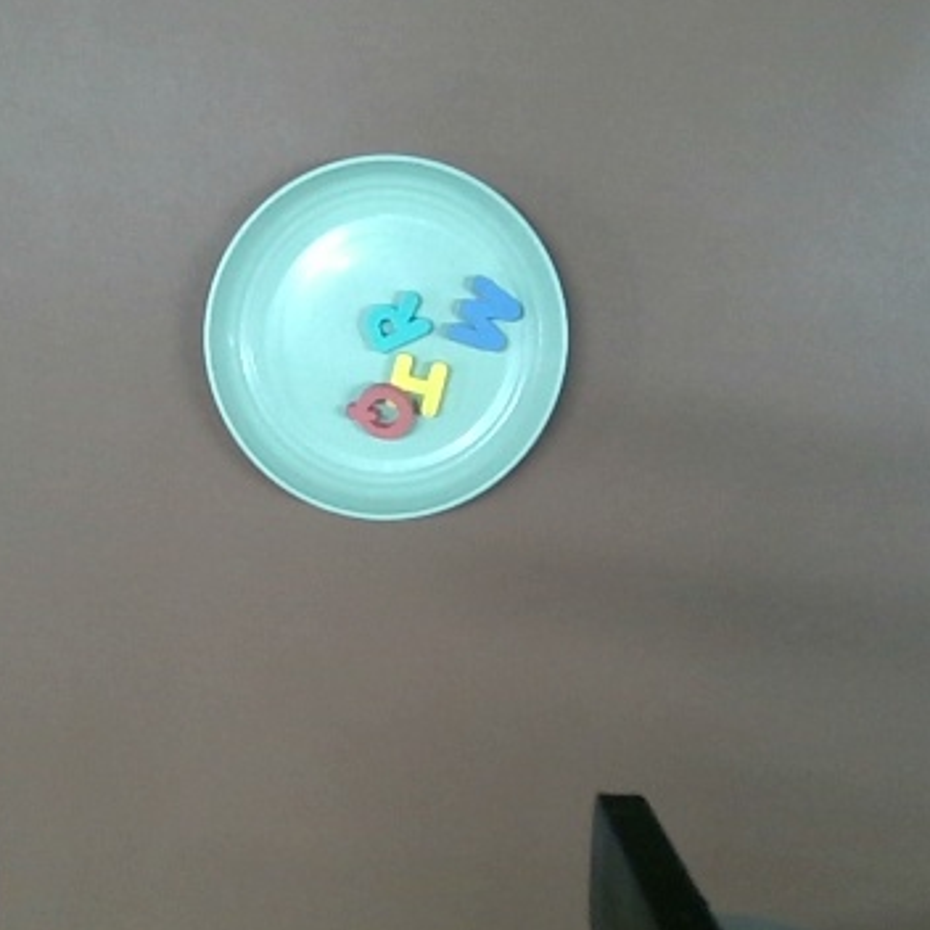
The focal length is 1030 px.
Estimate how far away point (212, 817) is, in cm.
64.6
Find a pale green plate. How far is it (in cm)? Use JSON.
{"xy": [299, 352], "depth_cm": 58.6}
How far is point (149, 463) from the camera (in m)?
0.606
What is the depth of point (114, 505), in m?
0.612
